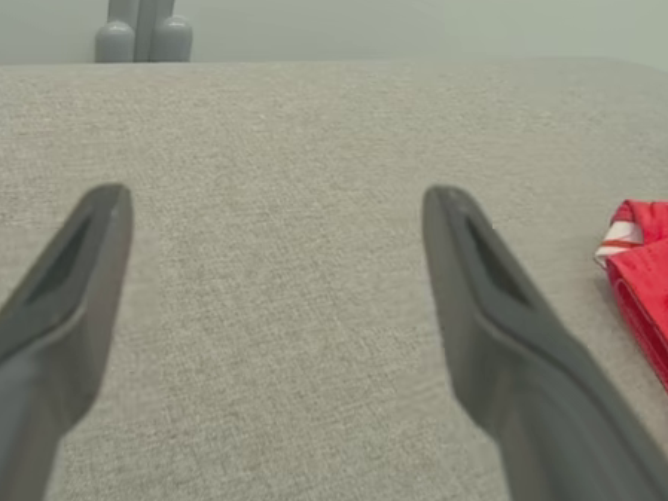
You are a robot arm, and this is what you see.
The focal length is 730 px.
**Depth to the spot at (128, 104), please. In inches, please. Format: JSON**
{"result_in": 14.0}

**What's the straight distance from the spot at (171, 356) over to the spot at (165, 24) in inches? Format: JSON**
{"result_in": 21.3}

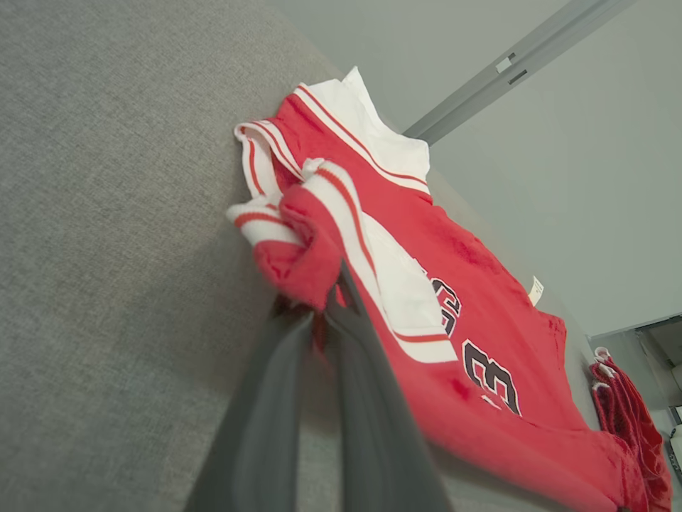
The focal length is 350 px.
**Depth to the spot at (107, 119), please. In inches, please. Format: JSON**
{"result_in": 5.7}

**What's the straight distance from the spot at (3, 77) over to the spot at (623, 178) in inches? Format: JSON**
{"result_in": 38.5}

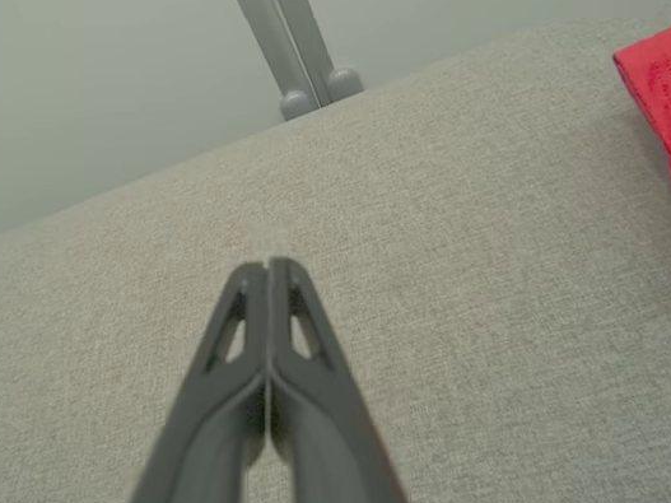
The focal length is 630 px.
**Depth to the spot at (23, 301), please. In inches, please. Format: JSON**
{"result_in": 15.8}

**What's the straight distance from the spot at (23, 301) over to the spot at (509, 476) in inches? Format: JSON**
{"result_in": 12.8}

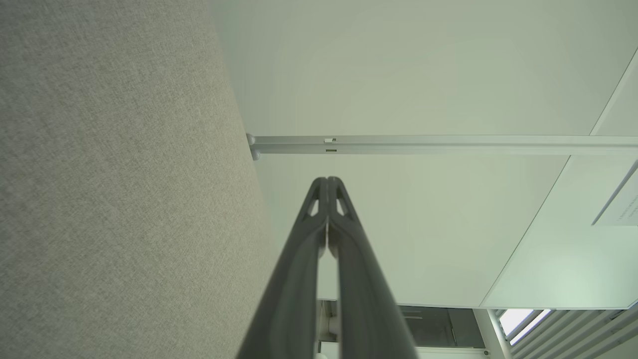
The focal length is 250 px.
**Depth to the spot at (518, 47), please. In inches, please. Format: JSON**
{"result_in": 19.1}

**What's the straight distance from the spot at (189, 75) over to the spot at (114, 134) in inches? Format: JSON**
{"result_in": 4.8}

